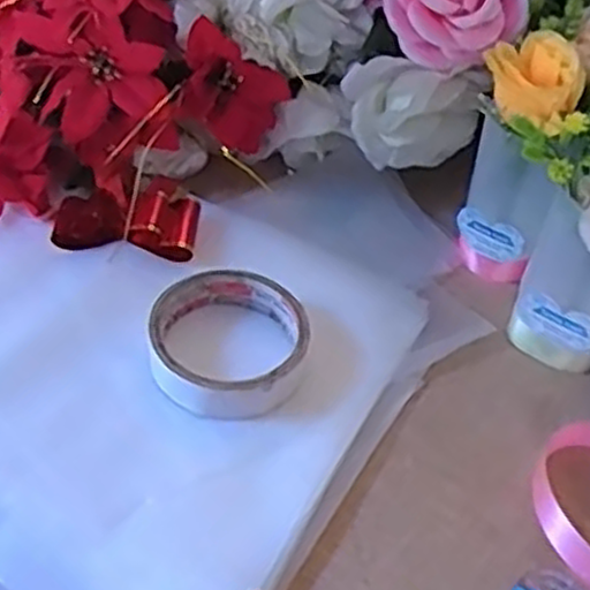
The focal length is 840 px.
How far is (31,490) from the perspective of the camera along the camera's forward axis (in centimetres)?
40.6

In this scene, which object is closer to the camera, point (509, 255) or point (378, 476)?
point (378, 476)

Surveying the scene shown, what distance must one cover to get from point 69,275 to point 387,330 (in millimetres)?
194

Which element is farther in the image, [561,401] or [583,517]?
[561,401]

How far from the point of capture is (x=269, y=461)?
0.433 meters

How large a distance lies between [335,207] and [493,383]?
0.183 metres

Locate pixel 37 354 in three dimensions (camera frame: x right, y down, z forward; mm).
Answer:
(-140, 32, 459)

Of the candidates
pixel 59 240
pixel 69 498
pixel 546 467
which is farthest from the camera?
pixel 59 240

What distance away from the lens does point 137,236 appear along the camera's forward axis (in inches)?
20.52

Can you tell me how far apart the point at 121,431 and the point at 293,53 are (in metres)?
0.282

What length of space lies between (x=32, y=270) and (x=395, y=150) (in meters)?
0.245

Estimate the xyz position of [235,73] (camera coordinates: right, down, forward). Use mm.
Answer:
(-40, -151, 563)

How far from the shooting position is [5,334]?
0.468 meters

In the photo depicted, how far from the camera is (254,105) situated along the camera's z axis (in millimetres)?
563

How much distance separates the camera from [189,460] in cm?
42.7

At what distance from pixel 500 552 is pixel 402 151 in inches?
10.15

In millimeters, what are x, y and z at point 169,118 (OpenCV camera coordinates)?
(-80, -114, 531)

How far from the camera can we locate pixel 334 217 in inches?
24.11

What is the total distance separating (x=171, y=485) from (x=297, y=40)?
309mm

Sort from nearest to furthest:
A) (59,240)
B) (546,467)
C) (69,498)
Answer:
(69,498) → (546,467) → (59,240)

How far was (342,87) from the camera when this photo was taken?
553 millimetres

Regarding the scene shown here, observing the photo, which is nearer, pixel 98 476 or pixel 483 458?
pixel 98 476

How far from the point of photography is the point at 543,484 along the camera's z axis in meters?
0.446
